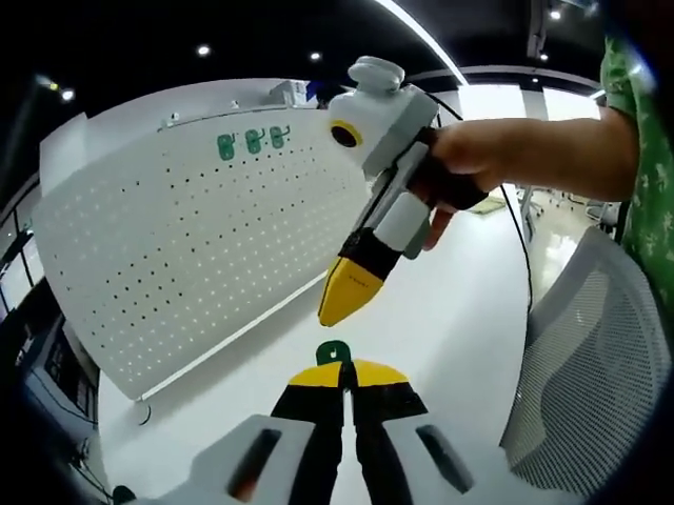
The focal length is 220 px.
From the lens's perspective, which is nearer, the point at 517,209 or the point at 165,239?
the point at 165,239

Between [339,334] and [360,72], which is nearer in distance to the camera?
[360,72]

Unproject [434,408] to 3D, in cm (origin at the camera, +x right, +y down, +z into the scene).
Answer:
(10.2, 16.9, 19.2)

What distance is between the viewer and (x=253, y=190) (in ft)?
1.14

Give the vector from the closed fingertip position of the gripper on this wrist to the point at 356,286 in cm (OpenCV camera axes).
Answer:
(1.1, -3.3, 0.8)

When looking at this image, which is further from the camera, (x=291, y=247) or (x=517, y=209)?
(x=517, y=209)

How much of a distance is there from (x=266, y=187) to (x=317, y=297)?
0.23 m

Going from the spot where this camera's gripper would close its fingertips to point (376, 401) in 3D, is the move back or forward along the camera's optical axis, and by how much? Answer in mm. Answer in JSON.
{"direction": "back", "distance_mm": 58}

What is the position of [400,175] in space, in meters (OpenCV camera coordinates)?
(0.036, -0.052, 0.129)

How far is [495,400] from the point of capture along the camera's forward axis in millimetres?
171

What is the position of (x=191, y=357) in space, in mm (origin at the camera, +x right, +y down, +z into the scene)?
(-263, 173, 292)

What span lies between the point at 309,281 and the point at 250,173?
0.26m

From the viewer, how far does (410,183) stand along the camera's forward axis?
12.2 cm

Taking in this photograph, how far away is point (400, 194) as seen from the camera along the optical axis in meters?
0.12

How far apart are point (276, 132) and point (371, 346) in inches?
15.75

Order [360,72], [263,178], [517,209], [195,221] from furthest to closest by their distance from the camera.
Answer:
[517,209]
[263,178]
[195,221]
[360,72]

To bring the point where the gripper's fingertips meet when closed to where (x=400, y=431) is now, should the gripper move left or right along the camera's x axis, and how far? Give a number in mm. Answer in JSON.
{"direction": "right", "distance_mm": 19}

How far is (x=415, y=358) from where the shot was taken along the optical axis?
265 mm

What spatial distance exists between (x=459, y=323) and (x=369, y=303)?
164 millimetres

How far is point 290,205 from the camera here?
0.41 meters

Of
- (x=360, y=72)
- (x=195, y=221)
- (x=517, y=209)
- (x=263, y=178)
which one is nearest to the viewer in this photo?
(x=360, y=72)

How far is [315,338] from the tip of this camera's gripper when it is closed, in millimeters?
231

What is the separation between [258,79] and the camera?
231.2 cm

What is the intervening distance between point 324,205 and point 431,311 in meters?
0.31

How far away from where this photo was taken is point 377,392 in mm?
71

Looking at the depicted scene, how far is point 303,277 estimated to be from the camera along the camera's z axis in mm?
468

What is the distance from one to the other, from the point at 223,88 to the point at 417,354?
337.4 centimetres
